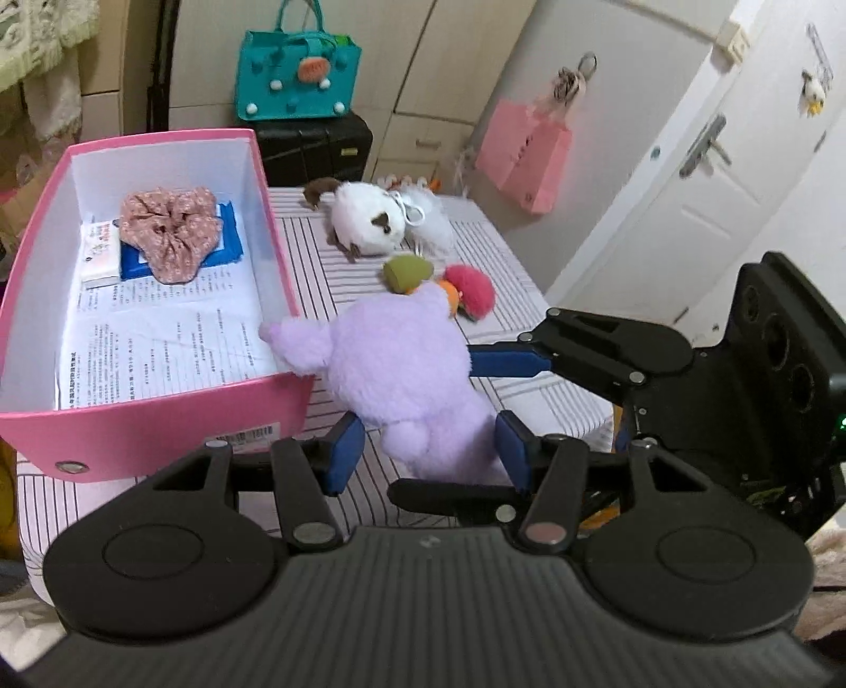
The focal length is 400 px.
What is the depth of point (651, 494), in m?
0.068
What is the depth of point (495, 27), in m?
0.977
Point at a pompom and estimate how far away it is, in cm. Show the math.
Pixel: (474, 285)
Edge pixels: (457, 264), (488, 313)
Size in pixels = sqrt((488 - 457)^2 + (313 - 264)^2) = 58 px
Actual size: about 6.2 cm
Depth = focal length * actual size / size in pixels = 400 * 6.2 / 58 = 42.8 cm
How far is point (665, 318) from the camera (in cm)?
153.3
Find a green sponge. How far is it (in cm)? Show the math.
Pixel: (406, 271)
Edge pixels: (385, 283), (426, 260)
Size in pixels = sqrt((426 - 385)^2 + (283 - 260)^2) = 47 px
Actual size: about 4.8 cm
Depth = focal length * actual size / size in pixels = 400 * 4.8 / 47 = 40.9 cm
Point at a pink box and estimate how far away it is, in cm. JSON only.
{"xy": [127, 438], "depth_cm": 16.5}
